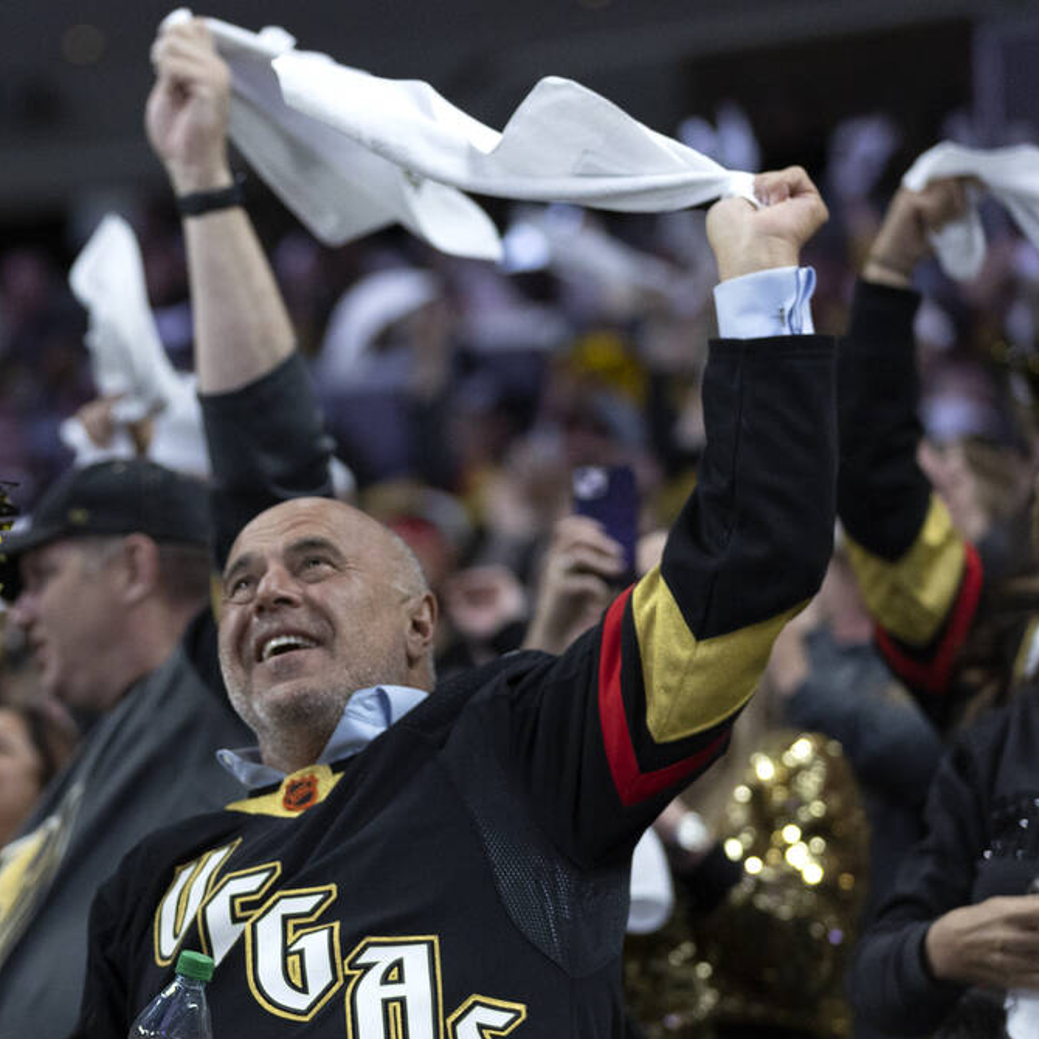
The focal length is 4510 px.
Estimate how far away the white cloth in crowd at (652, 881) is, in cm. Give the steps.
Edge pixels: (652, 827), (643, 935)
Real span: about 18.7 cm
Span in pixels = sqrt((652 - 643)^2 + (935 - 827)^2) = 108 px
Distance from the camera = focal length * real span / span in pixels = 4510 * 18.7 / 108 = 780.9 cm
